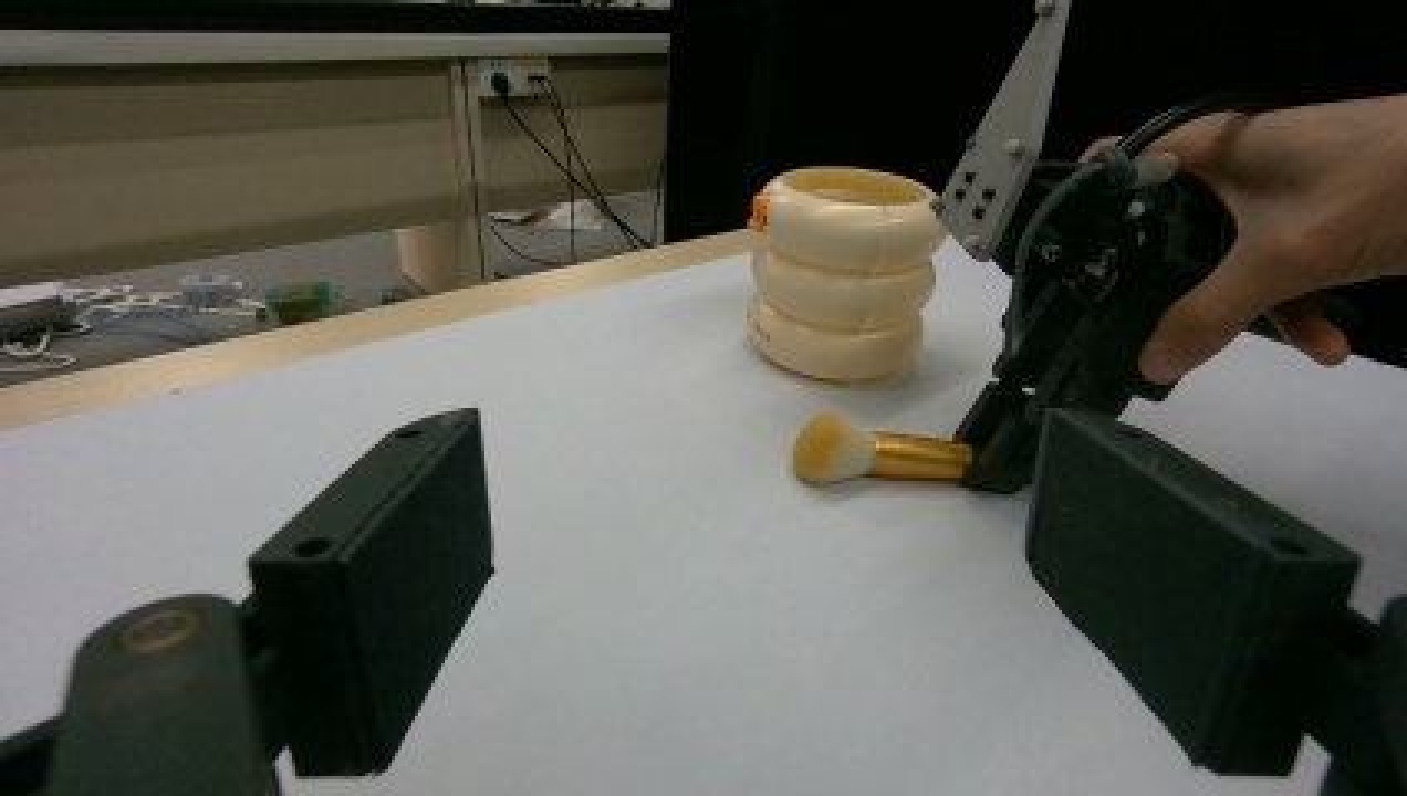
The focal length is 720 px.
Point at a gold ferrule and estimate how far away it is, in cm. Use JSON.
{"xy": [910, 456], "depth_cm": 32.2}
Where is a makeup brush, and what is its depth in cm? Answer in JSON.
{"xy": [841, 452], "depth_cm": 31.1}
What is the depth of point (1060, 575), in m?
0.095
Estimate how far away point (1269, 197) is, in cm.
22.6
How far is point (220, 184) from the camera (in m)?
1.308
